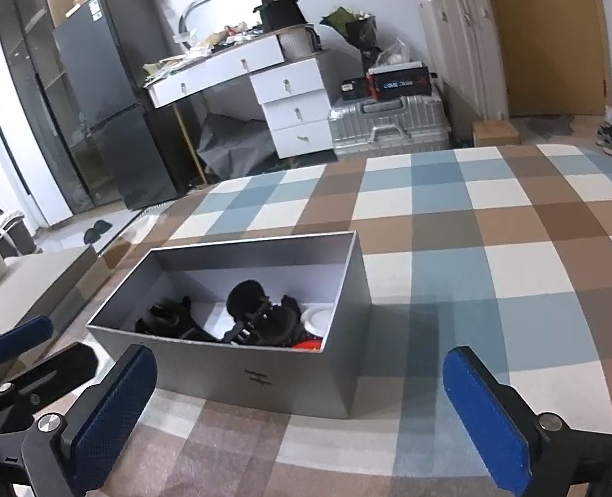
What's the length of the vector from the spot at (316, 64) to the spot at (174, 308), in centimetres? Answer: 146.4 centimetres.
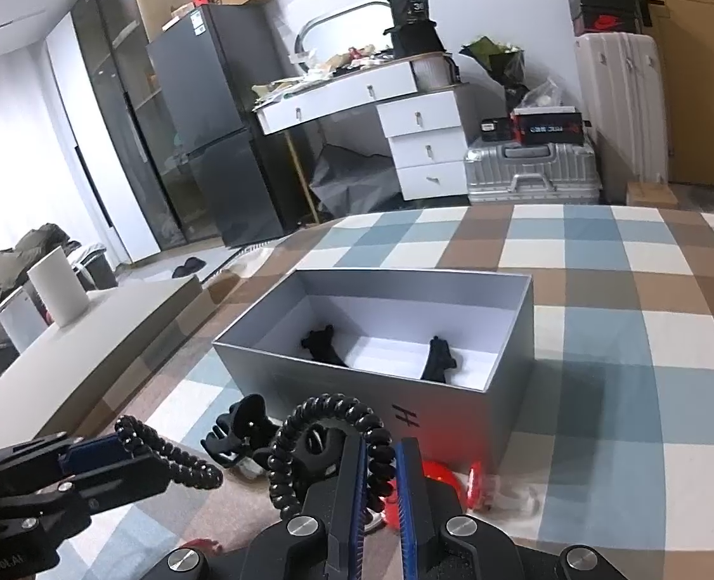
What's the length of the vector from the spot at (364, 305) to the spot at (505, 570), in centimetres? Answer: 22.8 centimetres.
